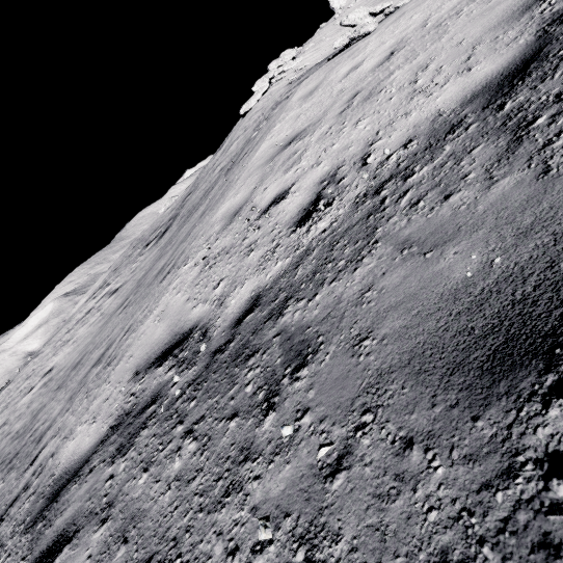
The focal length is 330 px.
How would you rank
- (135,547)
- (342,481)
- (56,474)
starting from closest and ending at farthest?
(342,481) → (135,547) → (56,474)

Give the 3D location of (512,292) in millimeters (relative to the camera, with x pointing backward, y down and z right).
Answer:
(-1157, 37, 831)

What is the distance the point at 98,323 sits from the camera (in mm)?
15131

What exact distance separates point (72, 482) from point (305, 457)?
10.9 ft

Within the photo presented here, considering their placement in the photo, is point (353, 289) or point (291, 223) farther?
point (291, 223)

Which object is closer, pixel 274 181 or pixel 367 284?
pixel 367 284

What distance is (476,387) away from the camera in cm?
102

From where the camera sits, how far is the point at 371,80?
5258 mm

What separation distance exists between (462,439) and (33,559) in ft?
11.5

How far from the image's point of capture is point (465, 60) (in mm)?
3349

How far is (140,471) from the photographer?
247cm

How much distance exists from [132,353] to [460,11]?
6.98m

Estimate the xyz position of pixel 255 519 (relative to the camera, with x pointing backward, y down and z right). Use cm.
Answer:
(-134, 92, -10)

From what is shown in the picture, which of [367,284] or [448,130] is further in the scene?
[448,130]

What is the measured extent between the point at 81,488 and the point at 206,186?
1581 cm

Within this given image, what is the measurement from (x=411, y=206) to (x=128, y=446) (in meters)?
3.07

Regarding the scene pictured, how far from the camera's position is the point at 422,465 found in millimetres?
990

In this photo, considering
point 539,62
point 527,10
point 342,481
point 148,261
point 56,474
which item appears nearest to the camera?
point 342,481

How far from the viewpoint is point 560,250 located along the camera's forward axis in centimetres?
112

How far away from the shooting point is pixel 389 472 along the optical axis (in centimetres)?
106

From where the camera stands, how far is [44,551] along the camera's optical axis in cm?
276

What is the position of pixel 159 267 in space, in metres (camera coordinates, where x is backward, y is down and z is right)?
(-9.67, -0.43, -3.47)

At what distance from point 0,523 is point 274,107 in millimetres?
14577
